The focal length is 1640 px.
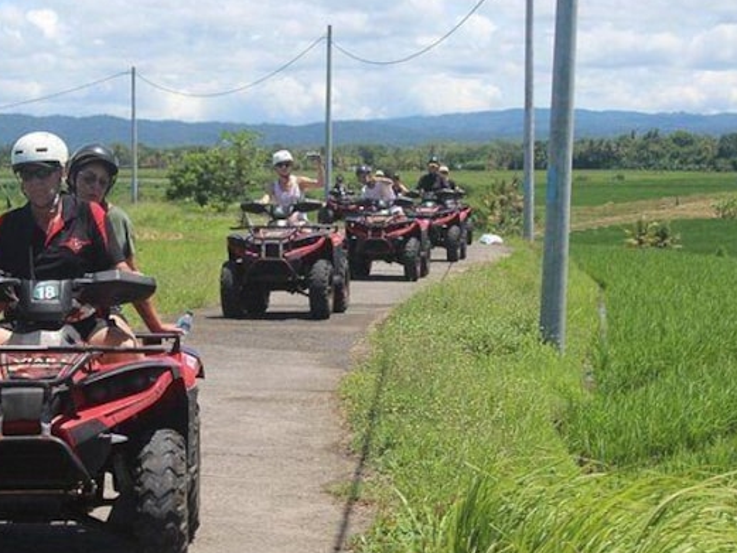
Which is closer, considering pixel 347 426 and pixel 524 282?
pixel 347 426

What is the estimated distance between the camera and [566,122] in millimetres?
15114

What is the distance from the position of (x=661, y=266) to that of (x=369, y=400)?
67.4 feet

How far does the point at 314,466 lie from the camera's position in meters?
10.2

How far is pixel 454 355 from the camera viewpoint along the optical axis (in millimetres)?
13740

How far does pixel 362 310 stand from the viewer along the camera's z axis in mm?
20941

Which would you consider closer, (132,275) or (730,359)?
(132,275)

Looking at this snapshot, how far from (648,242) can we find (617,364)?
41.9 m

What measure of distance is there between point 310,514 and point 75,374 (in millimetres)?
2217

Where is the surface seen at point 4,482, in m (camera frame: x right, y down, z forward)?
(-1.54, 0.88, 6.94)

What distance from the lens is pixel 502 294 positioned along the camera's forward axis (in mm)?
20501

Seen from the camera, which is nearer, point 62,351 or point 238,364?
point 62,351

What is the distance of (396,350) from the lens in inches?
559

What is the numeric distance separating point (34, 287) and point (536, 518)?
2.50 m

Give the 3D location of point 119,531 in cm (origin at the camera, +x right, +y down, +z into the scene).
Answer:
(-109, 112, 719)

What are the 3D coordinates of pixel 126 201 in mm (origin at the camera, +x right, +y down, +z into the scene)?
(-11002, -3409, 74422)

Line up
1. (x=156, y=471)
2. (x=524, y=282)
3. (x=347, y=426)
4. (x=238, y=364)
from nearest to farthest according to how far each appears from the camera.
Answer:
(x=156, y=471) < (x=347, y=426) < (x=238, y=364) < (x=524, y=282)

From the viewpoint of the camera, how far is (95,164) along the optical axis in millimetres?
9433

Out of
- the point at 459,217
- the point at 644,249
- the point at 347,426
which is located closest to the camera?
the point at 347,426

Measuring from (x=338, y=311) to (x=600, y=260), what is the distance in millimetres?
15317

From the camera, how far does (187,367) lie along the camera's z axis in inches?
303

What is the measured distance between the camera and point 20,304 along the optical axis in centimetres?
746

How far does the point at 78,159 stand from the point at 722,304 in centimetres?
1419
